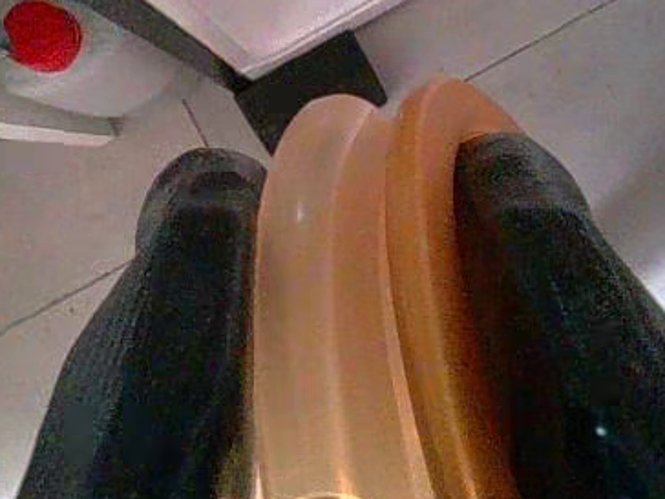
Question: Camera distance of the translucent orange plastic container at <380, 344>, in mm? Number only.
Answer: 71

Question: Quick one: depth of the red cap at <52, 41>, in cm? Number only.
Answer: 43.0

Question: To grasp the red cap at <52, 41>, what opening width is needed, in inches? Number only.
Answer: 1.8

